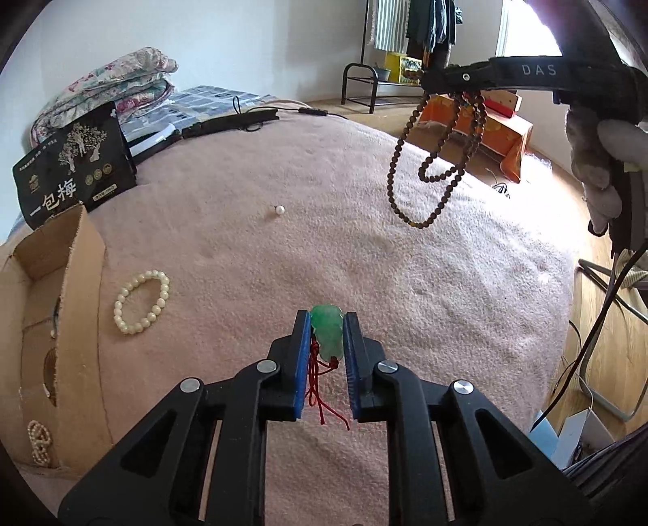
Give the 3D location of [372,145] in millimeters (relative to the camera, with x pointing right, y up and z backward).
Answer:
(83, 191, -399)

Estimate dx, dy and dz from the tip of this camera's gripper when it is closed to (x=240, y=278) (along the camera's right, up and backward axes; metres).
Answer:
(-0.070, 0.015, -0.067)

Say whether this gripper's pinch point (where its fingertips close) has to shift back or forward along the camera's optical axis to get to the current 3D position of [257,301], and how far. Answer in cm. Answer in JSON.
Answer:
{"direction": "forward", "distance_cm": 5.4}

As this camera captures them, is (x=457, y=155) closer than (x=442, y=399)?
No

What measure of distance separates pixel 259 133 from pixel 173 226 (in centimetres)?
27.9

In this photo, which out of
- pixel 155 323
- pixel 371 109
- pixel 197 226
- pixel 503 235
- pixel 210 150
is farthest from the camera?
pixel 371 109

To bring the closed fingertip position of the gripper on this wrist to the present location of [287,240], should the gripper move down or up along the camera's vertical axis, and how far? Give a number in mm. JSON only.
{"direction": "up", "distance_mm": 48}

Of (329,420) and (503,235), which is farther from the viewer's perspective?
(503,235)

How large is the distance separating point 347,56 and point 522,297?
2.356 m

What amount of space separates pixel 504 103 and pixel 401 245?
185.7 cm

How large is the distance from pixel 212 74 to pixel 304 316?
177.5cm

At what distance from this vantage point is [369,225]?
0.253 meters

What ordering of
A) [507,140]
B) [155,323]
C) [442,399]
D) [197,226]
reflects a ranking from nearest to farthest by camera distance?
[442,399] < [155,323] < [197,226] < [507,140]

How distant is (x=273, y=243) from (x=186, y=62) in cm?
163.7

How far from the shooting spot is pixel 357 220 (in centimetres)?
25.7

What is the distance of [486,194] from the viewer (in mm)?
328

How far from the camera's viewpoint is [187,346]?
6.03 inches

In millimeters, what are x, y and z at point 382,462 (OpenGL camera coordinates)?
(35, -126, -110)

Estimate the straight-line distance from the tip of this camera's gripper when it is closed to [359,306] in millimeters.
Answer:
63

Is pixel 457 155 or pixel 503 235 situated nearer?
pixel 503 235

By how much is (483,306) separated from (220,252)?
0.807 feet

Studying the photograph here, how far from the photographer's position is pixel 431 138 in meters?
1.385

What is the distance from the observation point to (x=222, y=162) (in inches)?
13.32

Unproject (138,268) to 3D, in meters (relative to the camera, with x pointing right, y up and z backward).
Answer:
(-0.183, -0.013, -0.195)

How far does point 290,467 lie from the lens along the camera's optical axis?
10.7 centimetres

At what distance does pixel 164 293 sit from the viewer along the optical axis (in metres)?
0.176

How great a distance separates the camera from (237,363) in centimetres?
15.0
